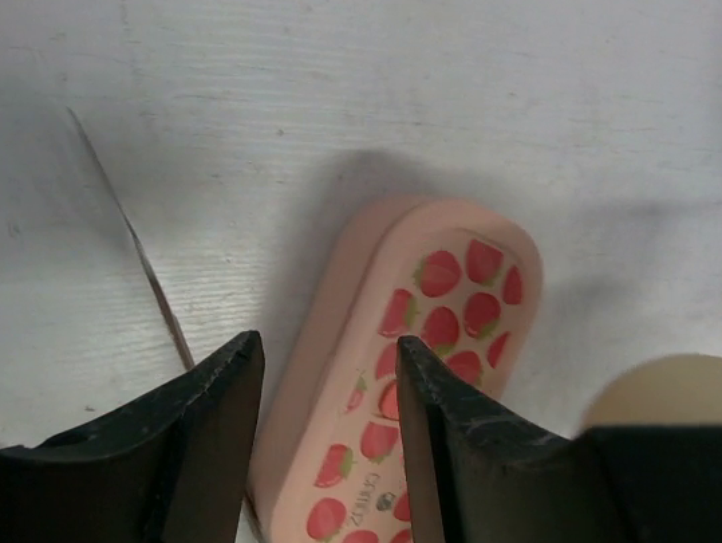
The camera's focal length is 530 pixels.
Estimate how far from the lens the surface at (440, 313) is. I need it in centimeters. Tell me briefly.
23.6 cm, roughly.
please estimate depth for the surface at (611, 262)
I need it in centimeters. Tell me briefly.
Close to 36.4 cm.
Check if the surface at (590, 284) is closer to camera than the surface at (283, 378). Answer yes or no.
No
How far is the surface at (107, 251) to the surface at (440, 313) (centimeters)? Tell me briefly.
~14.3 cm
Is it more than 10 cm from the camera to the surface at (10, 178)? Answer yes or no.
Yes
